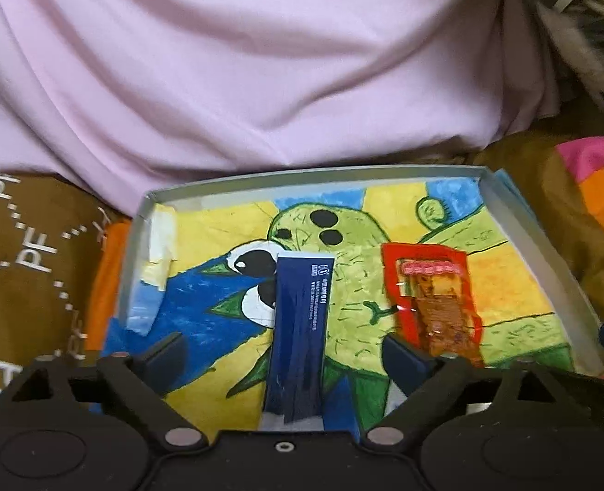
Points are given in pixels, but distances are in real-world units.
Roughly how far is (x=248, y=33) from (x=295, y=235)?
192mm

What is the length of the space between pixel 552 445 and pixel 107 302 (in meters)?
0.28

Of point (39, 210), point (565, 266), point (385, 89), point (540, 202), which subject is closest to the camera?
point (39, 210)

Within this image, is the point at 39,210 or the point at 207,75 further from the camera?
the point at 207,75

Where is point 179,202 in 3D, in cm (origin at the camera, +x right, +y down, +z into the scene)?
(-11.3, -4.0, 30.4)

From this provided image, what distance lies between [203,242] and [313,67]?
0.638 feet

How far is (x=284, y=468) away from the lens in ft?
0.16

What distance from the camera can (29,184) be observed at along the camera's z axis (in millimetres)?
207

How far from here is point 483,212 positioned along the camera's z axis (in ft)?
1.07

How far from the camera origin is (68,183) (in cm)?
25.1

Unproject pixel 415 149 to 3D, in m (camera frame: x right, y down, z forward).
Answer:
(0.123, -0.104, 0.349)

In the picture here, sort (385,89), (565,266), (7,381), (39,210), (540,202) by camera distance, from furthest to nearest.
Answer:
(385,89) > (540,202) > (565,266) > (39,210) > (7,381)

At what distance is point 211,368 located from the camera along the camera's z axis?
21.6 centimetres

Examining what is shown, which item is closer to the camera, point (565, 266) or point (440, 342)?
point (440, 342)

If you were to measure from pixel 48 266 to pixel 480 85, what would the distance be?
49.5 cm

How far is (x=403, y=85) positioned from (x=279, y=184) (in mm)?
183

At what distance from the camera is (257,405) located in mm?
200

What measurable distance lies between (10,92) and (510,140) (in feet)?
1.74

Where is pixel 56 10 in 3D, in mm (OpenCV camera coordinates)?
(-217, -216, 196)

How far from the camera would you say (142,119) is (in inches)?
10.72

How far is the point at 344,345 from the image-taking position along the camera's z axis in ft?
0.75

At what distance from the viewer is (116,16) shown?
228 mm

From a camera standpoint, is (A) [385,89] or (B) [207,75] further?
(A) [385,89]
